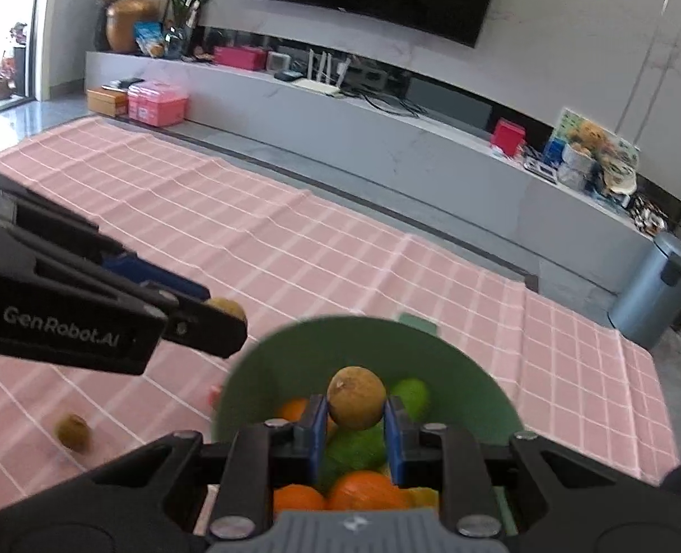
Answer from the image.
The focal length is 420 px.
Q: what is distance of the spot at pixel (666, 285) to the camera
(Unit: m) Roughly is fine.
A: It's 1.12 m away.
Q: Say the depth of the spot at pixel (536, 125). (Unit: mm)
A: Depth: 1639 mm.
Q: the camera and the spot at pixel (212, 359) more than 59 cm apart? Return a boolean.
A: False
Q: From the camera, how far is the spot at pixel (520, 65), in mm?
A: It's 1512 mm away.
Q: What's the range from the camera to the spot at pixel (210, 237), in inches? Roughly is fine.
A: That's 19 in.
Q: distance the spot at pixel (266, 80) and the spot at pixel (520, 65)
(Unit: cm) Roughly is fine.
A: Approximately 112 cm.
